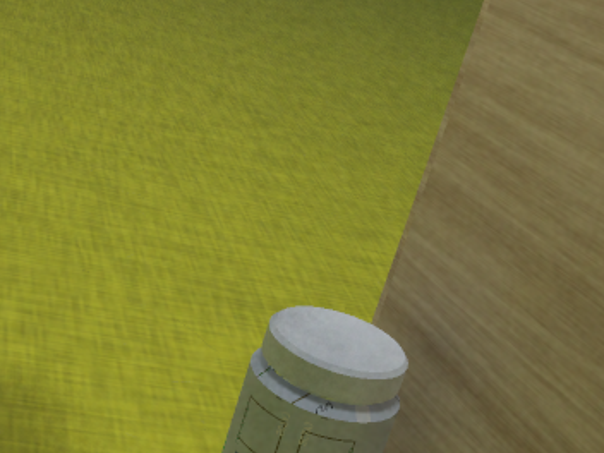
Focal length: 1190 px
[INFO] depth to the spot at pixel (313, 144): 1300 millimeters
[INFO] nearest to cam (the spot at pixel (555, 59)|the spot at pixel (270, 175)): The spot at pixel (555, 59)
[INFO] distance the spot at pixel (555, 59) to the spot at pixel (464, 26): 2245 millimeters
[INFO] the spot at pixel (292, 290) camera range: 881 millimeters
[INFO] the spot at pixel (292, 290) distance from the spot at pixel (417, 338): 374 millimeters
